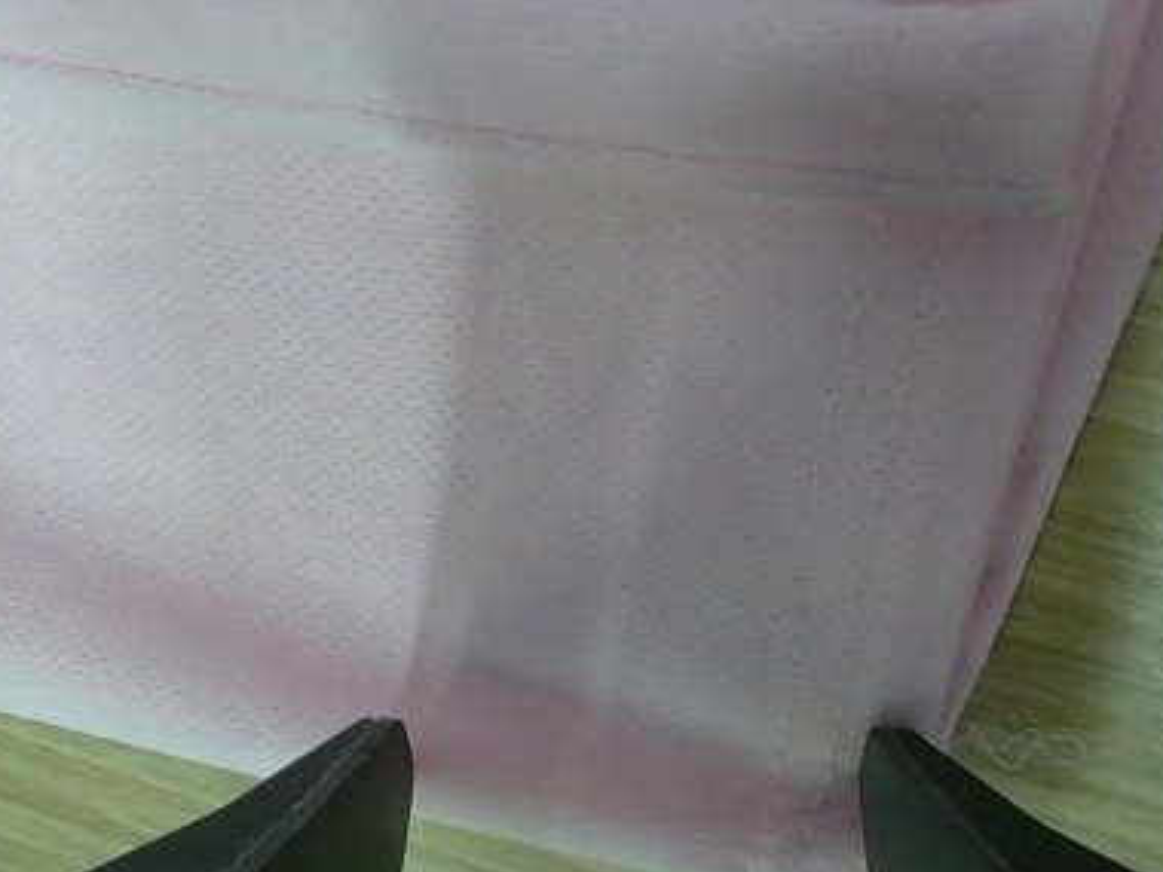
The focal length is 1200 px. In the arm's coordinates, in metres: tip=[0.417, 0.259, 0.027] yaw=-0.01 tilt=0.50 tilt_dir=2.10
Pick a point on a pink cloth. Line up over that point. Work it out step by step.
Pink cloth: pixel (534, 316)
Going straight down, the gripper lands at: (650, 711)
Offset right in the picture ≈ -0.015 m
Offset up in the picture ≈ 0.051 m
Picture right, in the arm's axes = (cos(yaw), sin(yaw)) = (cos(-0.01), sin(-0.01)) = (1.000, -0.010)
Picture up, in the arm's axes = (-sin(yaw), cos(yaw)) = (0.010, 1.000)
Move = offset right × picture right + offset up × picture up = -0.015 × (1.000, -0.010) + 0.051 × (0.010, 1.000) = (-0.014, 0.051) m
Goal = tip + move = (0.417, 0.259) + (-0.014, 0.051) = (0.403, 0.310) m
Length of the move = √((-0.014)² + 0.051²) = 0.053 m
Lined up to begin with (within 0.02 m)? 0.053 ≥ 0.02, so no
